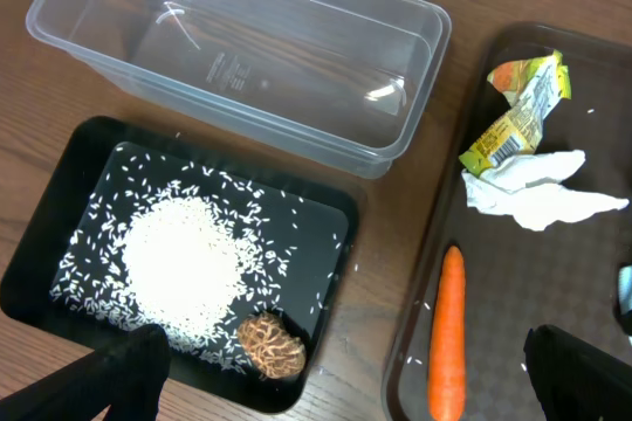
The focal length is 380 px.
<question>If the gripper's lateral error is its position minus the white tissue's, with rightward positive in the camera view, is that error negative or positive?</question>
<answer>negative</answer>
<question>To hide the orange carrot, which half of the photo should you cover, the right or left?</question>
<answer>right</answer>
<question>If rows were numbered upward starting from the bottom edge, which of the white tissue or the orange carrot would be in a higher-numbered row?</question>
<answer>the white tissue</answer>
